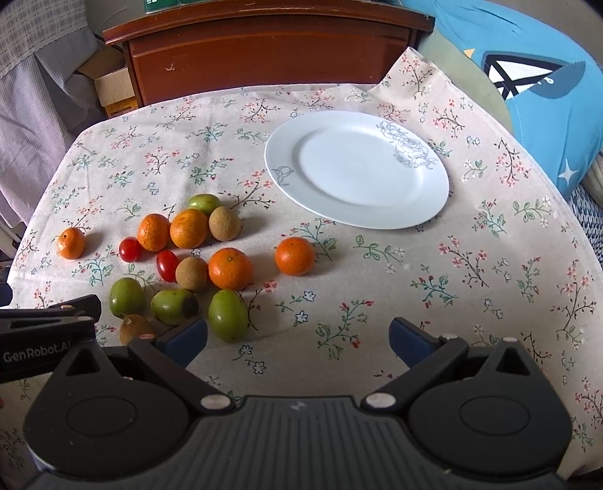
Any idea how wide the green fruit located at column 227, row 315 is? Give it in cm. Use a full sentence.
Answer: The real width of the green fruit located at column 227, row 315 is roughly 2.8 centimeters.
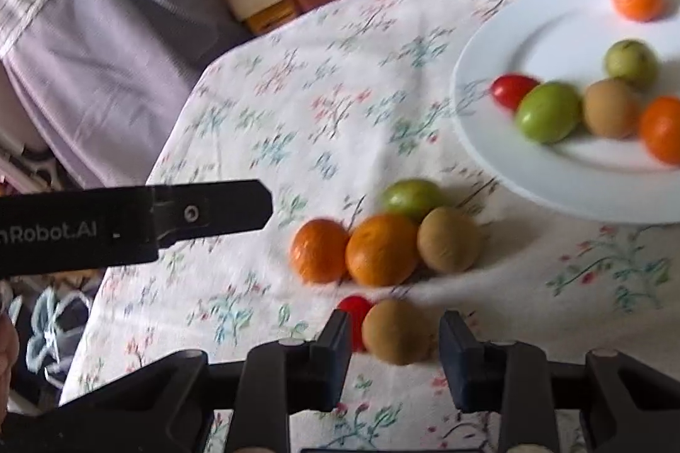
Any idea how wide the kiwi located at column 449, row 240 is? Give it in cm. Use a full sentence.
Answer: The real width of the kiwi located at column 449, row 240 is roughly 2.9 centimeters.
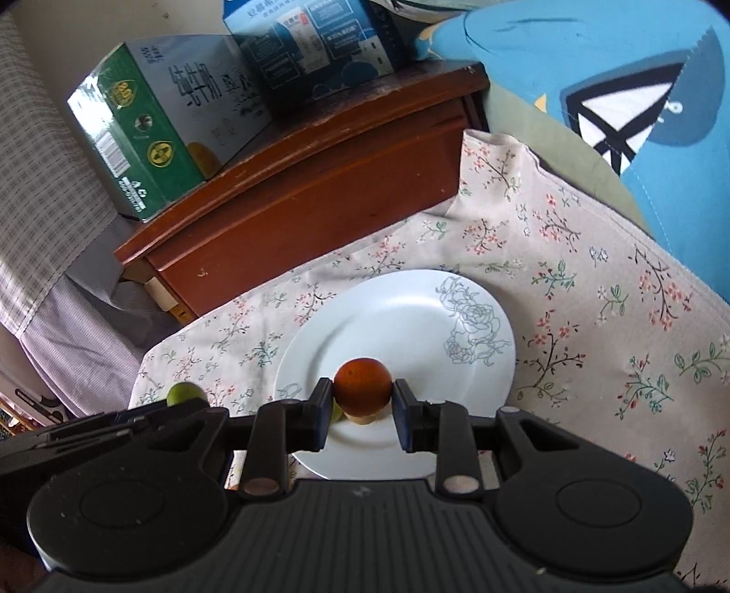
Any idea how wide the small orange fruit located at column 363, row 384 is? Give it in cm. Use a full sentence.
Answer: The real width of the small orange fruit located at column 363, row 384 is roughly 2.6 centimeters.
